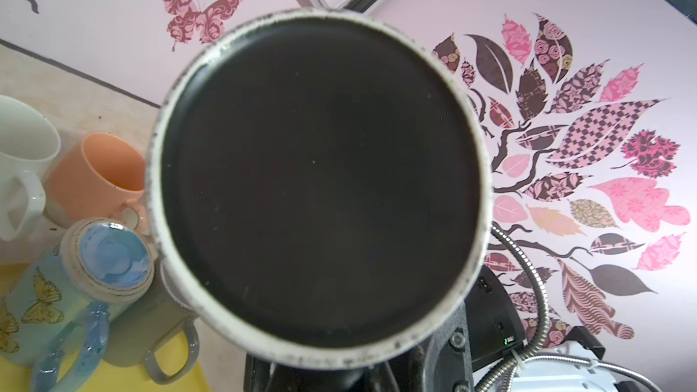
Looking at the picture, would you say the grey mug seen at (158, 316) is left or right of the blue butterfly mug seen at (53, 316)? Right.
Is the width of the blue butterfly mug seen at (53, 316) smaller than 36 millimeters? Write 1 for yes and 0 for no. 0
